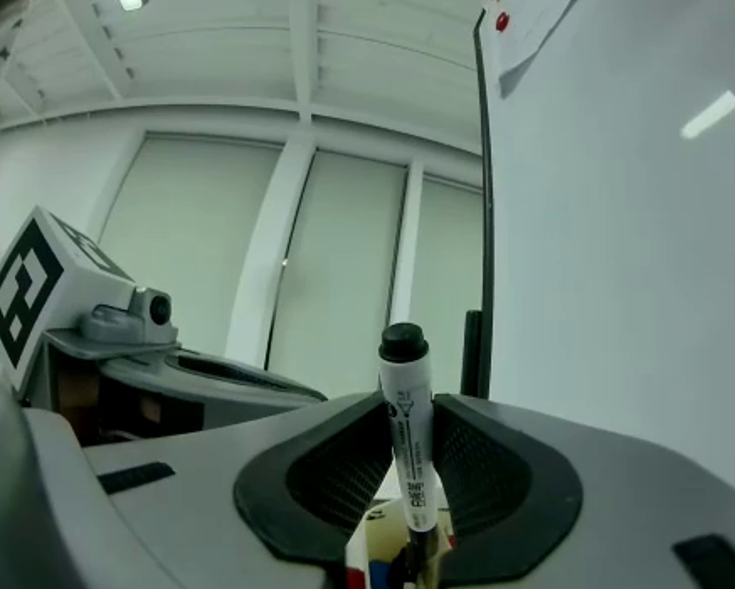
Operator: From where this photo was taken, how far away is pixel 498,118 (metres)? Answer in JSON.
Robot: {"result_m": 0.23}
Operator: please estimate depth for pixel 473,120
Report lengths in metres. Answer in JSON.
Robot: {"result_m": 1.65}
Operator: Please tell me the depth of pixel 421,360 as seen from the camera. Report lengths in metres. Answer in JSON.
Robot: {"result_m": 0.09}
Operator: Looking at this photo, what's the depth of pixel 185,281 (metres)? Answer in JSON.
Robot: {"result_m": 1.70}
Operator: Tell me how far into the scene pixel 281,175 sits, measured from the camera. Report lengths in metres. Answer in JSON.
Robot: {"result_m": 1.72}
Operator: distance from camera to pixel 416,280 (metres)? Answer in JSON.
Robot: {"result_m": 1.91}
